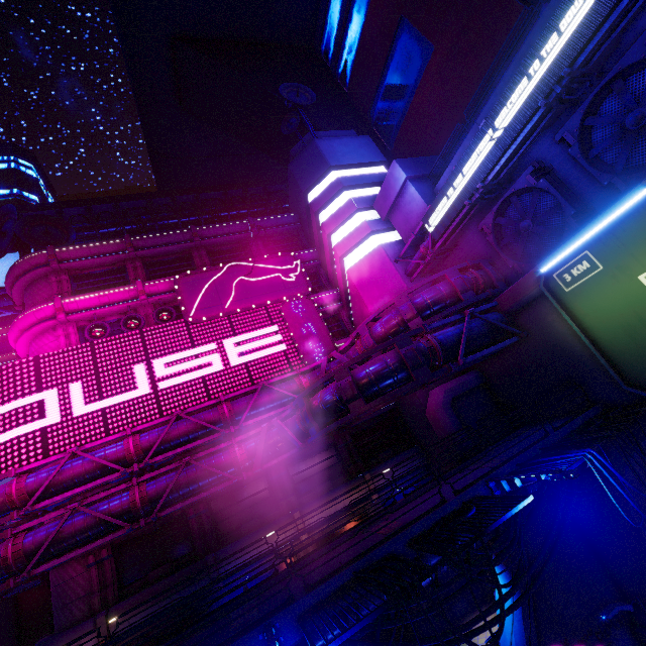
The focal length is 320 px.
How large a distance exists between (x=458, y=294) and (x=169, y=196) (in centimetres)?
3250

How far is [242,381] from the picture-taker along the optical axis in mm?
21547

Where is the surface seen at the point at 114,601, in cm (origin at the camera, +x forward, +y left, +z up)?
(1622, 1047, -1396)

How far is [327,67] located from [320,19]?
843cm

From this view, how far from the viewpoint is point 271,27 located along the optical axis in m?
43.9

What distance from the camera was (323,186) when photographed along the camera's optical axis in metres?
28.5

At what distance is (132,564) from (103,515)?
4.69m

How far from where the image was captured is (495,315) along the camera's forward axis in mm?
15703

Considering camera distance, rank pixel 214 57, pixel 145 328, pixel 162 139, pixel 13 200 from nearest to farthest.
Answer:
pixel 145 328 → pixel 214 57 → pixel 162 139 → pixel 13 200

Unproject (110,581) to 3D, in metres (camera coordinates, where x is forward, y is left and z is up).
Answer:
(16.62, 10.94, -13.33)

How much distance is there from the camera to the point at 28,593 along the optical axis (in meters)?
25.0

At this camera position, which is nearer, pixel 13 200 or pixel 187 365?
pixel 187 365

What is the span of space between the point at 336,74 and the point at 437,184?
86.1ft

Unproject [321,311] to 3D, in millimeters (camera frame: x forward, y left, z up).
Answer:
(27016, 127, 971)

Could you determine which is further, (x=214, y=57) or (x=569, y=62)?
(x=214, y=57)

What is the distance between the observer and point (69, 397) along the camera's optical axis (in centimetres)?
1883

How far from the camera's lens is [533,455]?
11.4 metres

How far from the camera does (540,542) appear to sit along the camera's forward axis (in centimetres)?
1493

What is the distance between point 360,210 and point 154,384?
64.9ft

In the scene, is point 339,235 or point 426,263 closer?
point 426,263

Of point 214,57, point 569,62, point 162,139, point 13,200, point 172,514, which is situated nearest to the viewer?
point 569,62

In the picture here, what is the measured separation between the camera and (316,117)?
38.9 metres

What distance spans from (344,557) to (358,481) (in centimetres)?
1132
